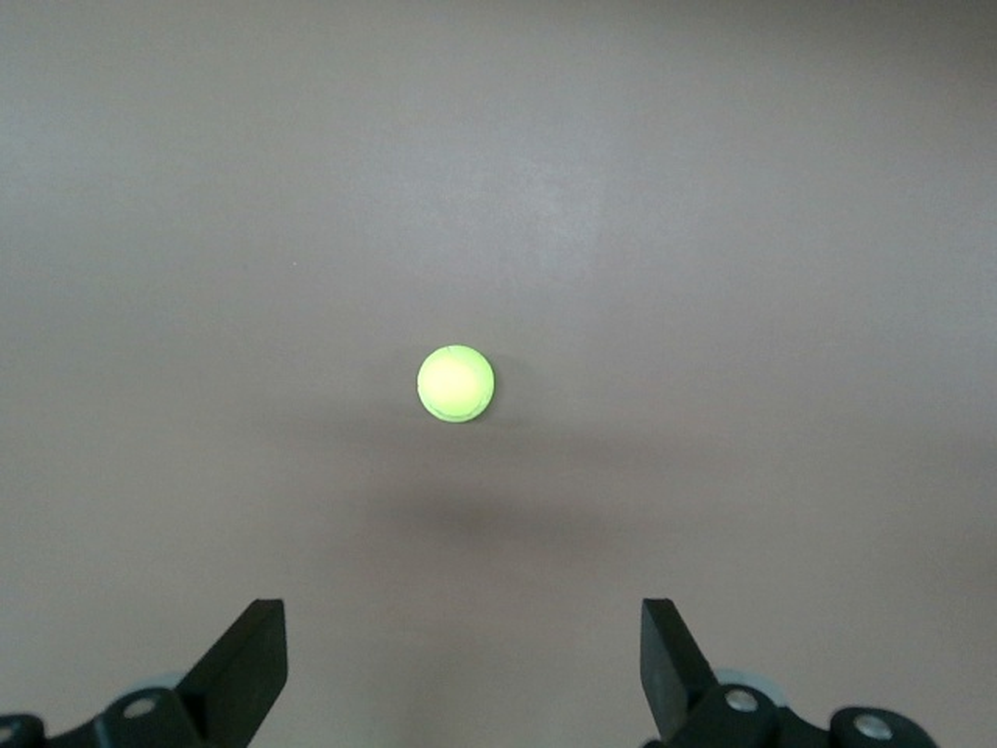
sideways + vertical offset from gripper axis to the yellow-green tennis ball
left 31 millimeters, up 36 millimeters
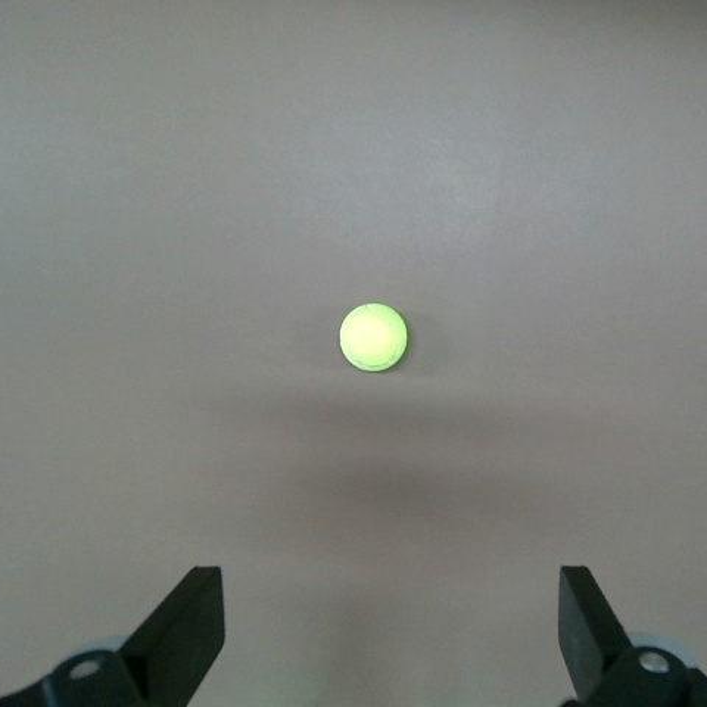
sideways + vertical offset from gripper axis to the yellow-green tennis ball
left 44 millimeters, up 52 millimeters
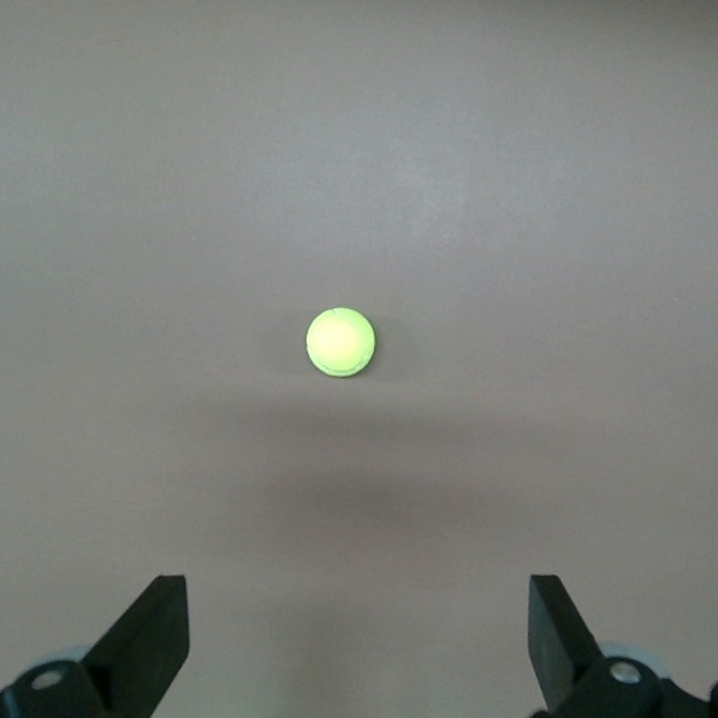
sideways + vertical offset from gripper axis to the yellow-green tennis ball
left 44 millimeters, up 52 millimeters
